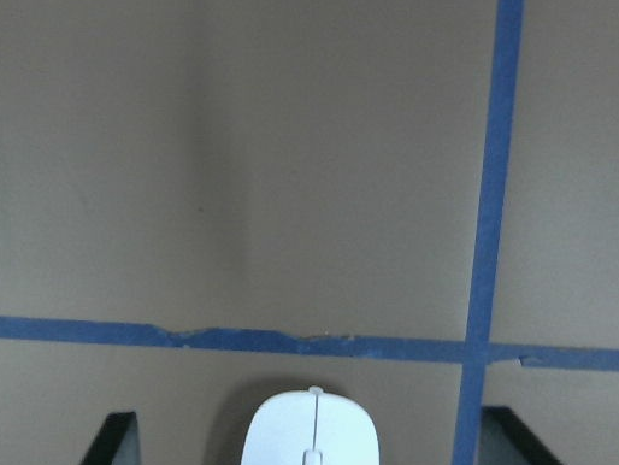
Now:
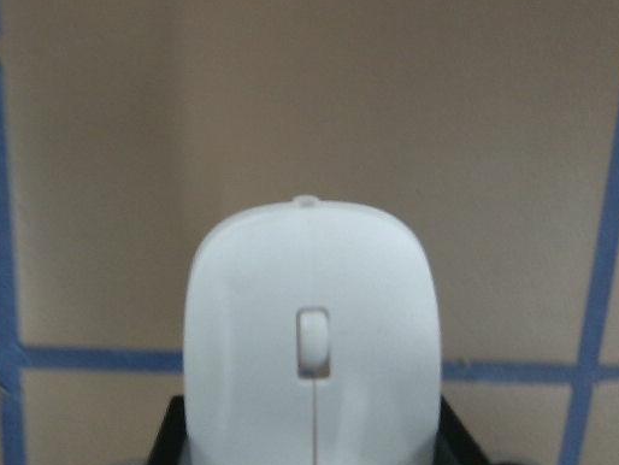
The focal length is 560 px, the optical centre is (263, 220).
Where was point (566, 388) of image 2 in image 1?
[457, 367]
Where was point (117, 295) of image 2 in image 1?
[11, 267]
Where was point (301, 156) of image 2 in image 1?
[175, 133]
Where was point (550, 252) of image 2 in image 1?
[428, 227]
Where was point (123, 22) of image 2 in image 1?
[6, 12]
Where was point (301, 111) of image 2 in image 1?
[173, 91]
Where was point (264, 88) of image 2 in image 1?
[137, 70]
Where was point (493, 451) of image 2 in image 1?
[386, 430]
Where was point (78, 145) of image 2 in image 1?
out of view
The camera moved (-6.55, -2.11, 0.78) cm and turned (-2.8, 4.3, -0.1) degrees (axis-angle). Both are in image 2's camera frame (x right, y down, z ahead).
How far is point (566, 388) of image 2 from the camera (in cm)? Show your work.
In image 1: (457, 367)
Lens distortion: small
Without the rotation = (457, 367) rotated by (2.8, -4.3, 0.1) degrees = (409, 335)
Parallax in x = 409 - 566 = -157 px
Pixels from centre = 409 - 263 = 146 px
Depth = (focal length × move right - pixels from centre × move ahead) / parallax = (560 × (-6.55) - 146 × 0.78) / (-157) = (-3668 - 113.88) / (-157) = -3781.88 / (-157) = 24.1 cm
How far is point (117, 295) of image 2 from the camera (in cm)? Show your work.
In image 1: (11, 267)
Lens distortion: small
Without the rotation = (11, 267) rotated by (2.8, -4.3, 0.1) degrees = (-41, 240)
Parallax in x = -41 - 117 = -158 px
Pixels from centre = -41 - 263 = -304 px
Depth = (focal length × move right - pixels from centre × move ahead) / parallax = (560 × (-6.55) - (-304) × 0.78) / (-158) = (-3668 - (-237.12)) / (-158) = -3430.88 / (-158) = 21.7 cm
